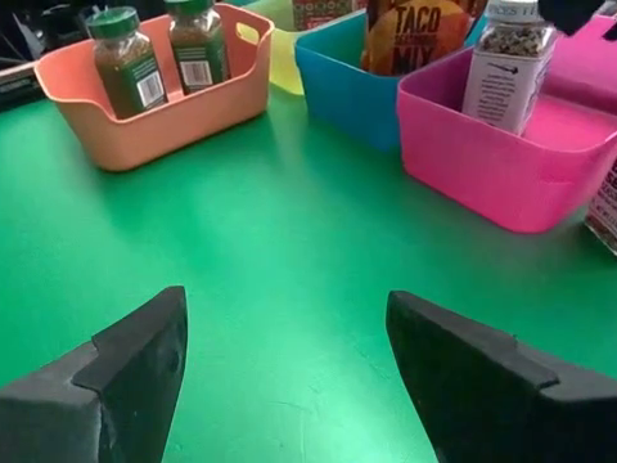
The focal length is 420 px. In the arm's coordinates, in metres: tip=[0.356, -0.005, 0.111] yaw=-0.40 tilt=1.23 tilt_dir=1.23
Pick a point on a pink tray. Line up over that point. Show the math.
Pink tray: at (523, 179)
Spot straight below the gripper: below the picture
Gap right in the picture ~ 0.132 m
Gap up in the picture ~ 0.127 m
Picture right, in the arm's axes = (cos(yaw), sin(yaw)) = (cos(-0.40), sin(-0.40)) = (0.921, -0.389)
Picture up, in the arm's axes = (-sin(yaw), cos(yaw)) = (0.389, 0.921)
Move = gap right * picture right + gap up * picture up = 0.132 * (0.921, -0.389) + 0.127 * (0.389, 0.921) = (0.171, 0.066) m
Goal = tip + move = (0.356, -0.005) + (0.171, 0.066) = (0.527, 0.061) m
Length of the move = sqrt(0.171**2 + 0.066**2) = 0.183 m
Lined up to begin with (within 0.02 m)? 0.183 >= 0.02, so no
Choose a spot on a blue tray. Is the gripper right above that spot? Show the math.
Blue tray: at (350, 95)
Spot straight below the gripper: below the picture
Gap right in the picture ~ 0.057 m
Gap up in the picture ~ 0.258 m
Picture right, in the arm's axes = (cos(yaw), sin(yaw)) = (cos(-0.40), sin(-0.40)) = (0.921, -0.389)
Picture up, in the arm's axes = (-sin(yaw), cos(yaw)) = (0.389, 0.921)
Move = gap right * picture right + gap up * picture up = 0.057 * (0.921, -0.389) + 0.258 * (0.389, 0.921) = (0.153, 0.215) m
Goal = tip + move = (0.356, -0.005) + (0.153, 0.215) = (0.509, 0.210) m
Length of the move = sqrt(0.153**2 + 0.215**2) = 0.264 m
Lined up (within 0.02 m)? 0.264 >= 0.02, so no
